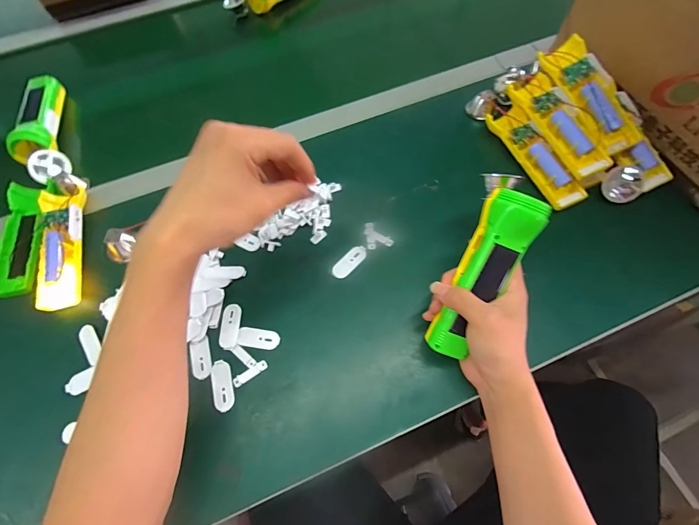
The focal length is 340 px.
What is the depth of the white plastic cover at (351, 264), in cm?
40.5
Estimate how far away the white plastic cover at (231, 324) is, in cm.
37.5
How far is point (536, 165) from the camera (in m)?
0.431
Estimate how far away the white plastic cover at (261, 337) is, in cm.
37.4
